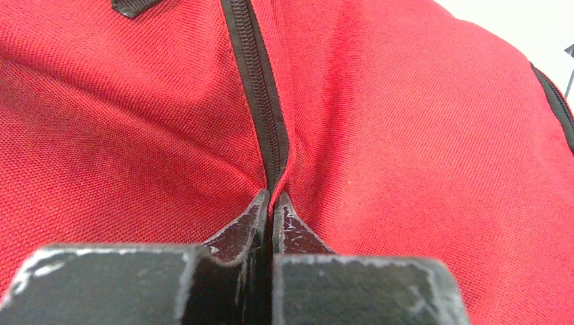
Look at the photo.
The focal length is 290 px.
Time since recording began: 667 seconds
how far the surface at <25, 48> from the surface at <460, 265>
They're about 9.2 inches apart.

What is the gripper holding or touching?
It is pinching a fold of fabric at the bottom of the view.

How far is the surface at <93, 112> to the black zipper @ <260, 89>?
3.2 inches

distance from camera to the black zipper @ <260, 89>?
Roughly 5.6 inches.

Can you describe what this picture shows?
A close-up of red woven fabric with a black zipper, with dark gripper fingers pinching the material at the bottom.

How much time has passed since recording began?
667 seconds have passed since recording began.

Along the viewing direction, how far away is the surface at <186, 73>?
Close to 5.8 inches.

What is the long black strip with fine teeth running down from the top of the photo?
A zipper

